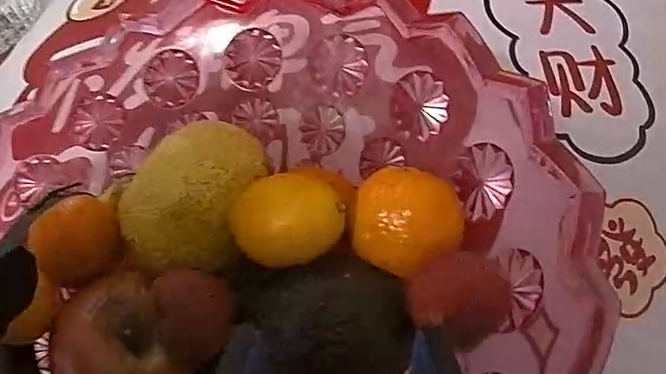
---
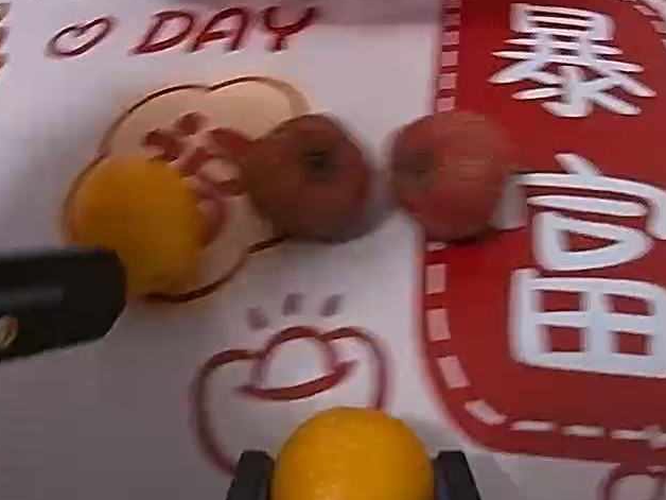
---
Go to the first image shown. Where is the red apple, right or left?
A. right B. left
B
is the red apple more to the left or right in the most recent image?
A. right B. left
A
